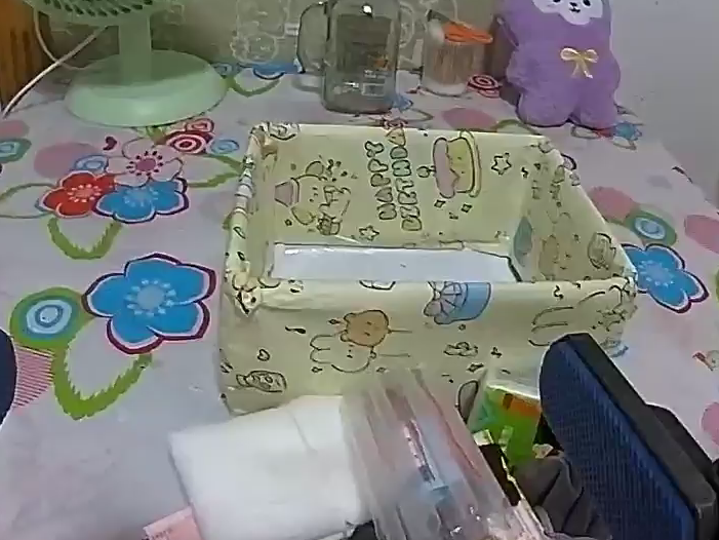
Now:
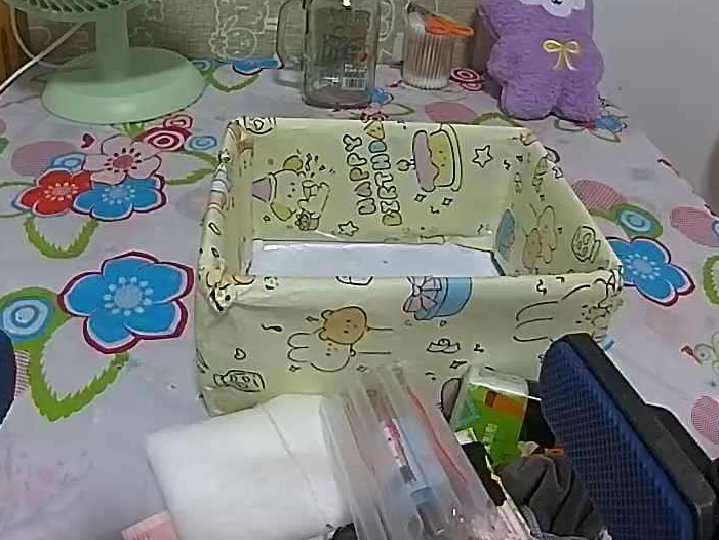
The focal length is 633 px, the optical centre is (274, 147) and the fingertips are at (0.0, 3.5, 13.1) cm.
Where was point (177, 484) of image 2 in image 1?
[200, 481]
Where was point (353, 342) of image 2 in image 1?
[374, 344]
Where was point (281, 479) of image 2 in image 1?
[301, 477]
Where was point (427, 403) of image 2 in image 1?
[445, 405]
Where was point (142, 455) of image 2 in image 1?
[165, 453]
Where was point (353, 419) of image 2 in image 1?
[373, 419]
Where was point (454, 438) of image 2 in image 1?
[472, 439]
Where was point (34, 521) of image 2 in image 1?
[57, 516]
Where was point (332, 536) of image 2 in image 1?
[351, 533]
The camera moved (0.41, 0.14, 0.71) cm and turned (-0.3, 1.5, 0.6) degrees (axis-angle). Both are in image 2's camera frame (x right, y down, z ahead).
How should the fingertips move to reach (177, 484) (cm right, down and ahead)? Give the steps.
Match in image 1: (200, 481)
Lens distortion: too large to triangulate
Estimated depth: about 24.0 cm
Right of the camera: about -4.1 cm
Down from the camera: about 14.3 cm
From the fingertips = (right, down, depth) - fingertips = (-4.1, 14.3, 24.0) - (0.0, 3.5, 13.1) = (-4.1, 10.8, 10.9) cm
Would closing now pinch that exact spot? no
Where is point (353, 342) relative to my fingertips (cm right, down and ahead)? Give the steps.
Match in image 1: (374, 344)
Lens distortion: small
Without the rotation = (374, 344) rotated by (0.3, -1.5, -0.6) degrees = (359, 339)
Parallax in x = 359 - 353 = 6 px, too small to triangulate
Estimated depth: about 26.7 cm
Right of the camera: about 3.4 cm
Down from the camera: about 8.5 cm
From the fingertips = (right, down, depth) - fingertips = (3.4, 8.5, 26.7) - (0.0, 3.5, 13.1) = (3.4, 5.0, 13.6) cm
Would closing now pinch that exact spot? no
